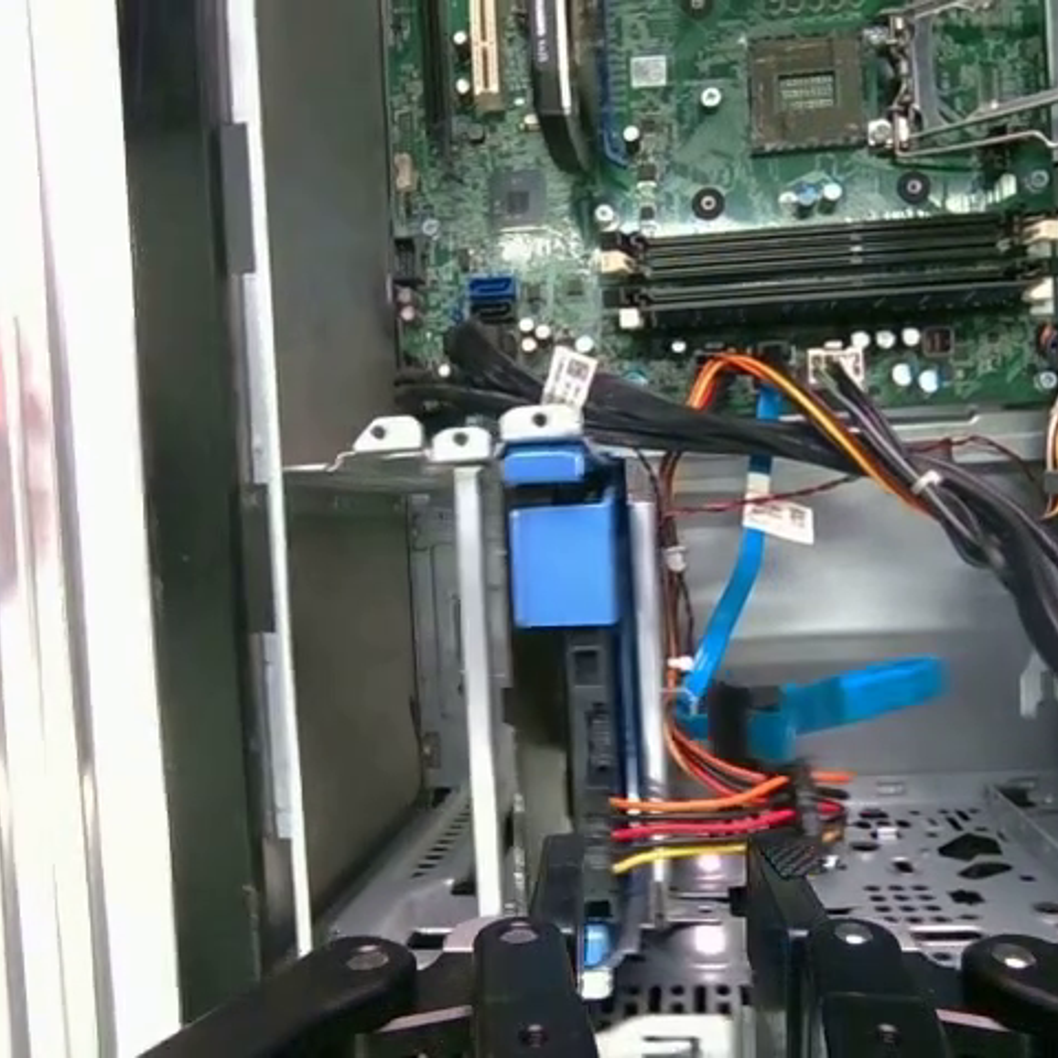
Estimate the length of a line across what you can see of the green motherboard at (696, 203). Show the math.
Real size: about 24.5 cm
Edge pixels: (393, 203), (1054, 203)
Size in pixels = 1054 - 393 = 661 px
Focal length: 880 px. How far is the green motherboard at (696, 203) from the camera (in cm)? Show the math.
Depth = focal length * real size / size in pixels = 880 * 24.5 / 661 = 32.6 cm
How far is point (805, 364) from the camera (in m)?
0.307
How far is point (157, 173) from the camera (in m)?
0.179
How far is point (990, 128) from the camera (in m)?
0.306
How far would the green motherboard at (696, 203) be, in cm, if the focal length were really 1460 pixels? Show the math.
Depth = focal length * real size / size in pixels = 1460 * 24.5 / 661 = 54.1 cm
